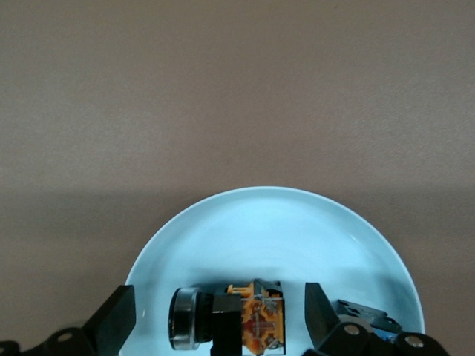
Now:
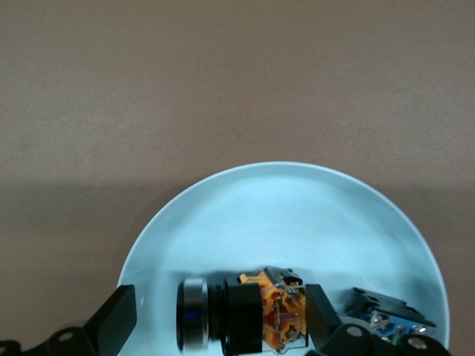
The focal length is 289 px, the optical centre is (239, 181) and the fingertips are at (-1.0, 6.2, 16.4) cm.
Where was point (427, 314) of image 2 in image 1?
[405, 324]
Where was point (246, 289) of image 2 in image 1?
[229, 299]
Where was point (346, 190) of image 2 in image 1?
[327, 211]
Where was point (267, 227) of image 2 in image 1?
[255, 243]
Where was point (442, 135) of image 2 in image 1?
[417, 157]
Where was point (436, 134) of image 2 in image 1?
[411, 156]
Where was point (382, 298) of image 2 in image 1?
[363, 310]
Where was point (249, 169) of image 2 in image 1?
[238, 193]
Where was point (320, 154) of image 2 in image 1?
[304, 177]
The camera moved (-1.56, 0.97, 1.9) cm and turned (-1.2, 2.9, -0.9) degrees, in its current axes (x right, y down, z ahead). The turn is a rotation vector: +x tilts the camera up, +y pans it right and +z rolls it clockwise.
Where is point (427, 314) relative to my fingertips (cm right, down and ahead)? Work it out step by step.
In image 1: (405, 324)
Lens distortion: small
With the camera's turn undone = (405, 324) rotated by (1.2, -2.9, 0.9) degrees = (382, 315)
Disparity in x = 382 - 427 = -45 px
Pixels from centre = 382 - 239 = 143 px
Depth = (focal length * move right - pixels from centre * move ahead) / disparity = (289 * (-1.56) - 143 * 1.9) / (-45) = (-450.84 - 271.7) / (-45) = -722.54 / (-45) = 16.1 cm
Right of the camera ~ 10.6 cm
Down from the camera ~ 7.6 cm
From the fingertips = (right, down, depth) - fingertips = (10.6, 7.6, 16.1) - (-1.0, 6.2, 16.4) = (11.6, 1.4, -0.3) cm
Would the fingertips close on that exact spot? no
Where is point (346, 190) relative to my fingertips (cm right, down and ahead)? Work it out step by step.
In image 1: (327, 211)
Lens distortion: small
With the camera's turn undone = (327, 211) rotated by (1.2, -2.9, 0.9) degrees = (311, 206)
Disparity in x = 311 - 346 = -35 px
Pixels from centre = 311 - 239 = 72 px
Depth = (focal length * move right - pixels from centre * move ahead) / disparity = (289 * (-1.56) - 72 * 1.9) / (-35) = (-450.84 - 136.8) / (-35) = -587.64 / (-35) = 16.8 cm
Right of the camera = (x - centre x) * depth / focal length = (346 - 239) * 16.8 / 289 = 6.2 cm
Down from the camera = (y - centre y) * depth / focal length = (190 - 181) * 16.8 / 289 = 0.5 cm
From the fingertips = (right, down, depth) - fingertips = (6.2, 0.5, 16.8) - (-1.0, 6.2, 16.4) = (7.2, -5.7, 0.4) cm
Would the fingertips close on that exact spot? no
